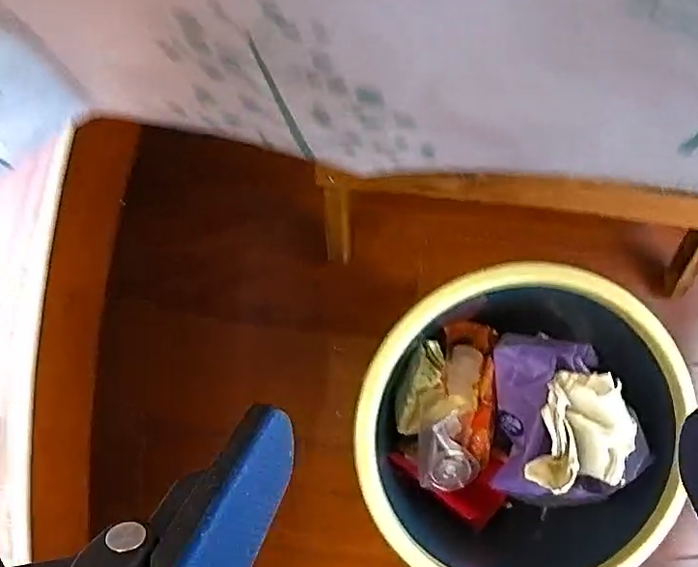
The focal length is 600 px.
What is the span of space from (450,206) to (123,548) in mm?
640

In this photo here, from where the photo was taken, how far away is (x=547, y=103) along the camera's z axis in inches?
5.10

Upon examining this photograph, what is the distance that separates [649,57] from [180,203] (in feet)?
2.187

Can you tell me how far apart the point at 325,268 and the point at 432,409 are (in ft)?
0.920

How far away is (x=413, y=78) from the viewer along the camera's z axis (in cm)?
13.0

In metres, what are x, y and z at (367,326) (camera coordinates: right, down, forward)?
(0.020, 0.049, 0.667)

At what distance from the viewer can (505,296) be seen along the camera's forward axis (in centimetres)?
42.3

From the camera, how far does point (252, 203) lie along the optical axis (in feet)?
2.303

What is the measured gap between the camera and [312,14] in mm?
110

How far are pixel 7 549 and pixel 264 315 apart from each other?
16.41 inches

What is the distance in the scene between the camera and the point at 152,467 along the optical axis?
0.655 metres

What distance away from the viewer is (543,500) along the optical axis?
1.409 feet

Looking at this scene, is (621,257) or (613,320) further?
(621,257)

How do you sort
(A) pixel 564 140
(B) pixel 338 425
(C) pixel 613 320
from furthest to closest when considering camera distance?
(B) pixel 338 425 > (C) pixel 613 320 > (A) pixel 564 140

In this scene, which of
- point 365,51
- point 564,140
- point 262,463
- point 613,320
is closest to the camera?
point 262,463

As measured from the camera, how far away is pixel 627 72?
0.355 feet

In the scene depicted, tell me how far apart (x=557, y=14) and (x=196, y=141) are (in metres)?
0.680

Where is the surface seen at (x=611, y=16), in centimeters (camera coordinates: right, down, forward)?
(4.5, -4.9, 9.1)

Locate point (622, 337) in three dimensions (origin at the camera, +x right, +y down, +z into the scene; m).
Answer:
(0.209, 0.043, 0.421)

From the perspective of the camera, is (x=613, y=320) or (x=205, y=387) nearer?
(x=613, y=320)

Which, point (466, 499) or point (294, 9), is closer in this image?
point (294, 9)

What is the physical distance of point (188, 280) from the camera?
2.267ft

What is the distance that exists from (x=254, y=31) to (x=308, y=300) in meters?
0.563
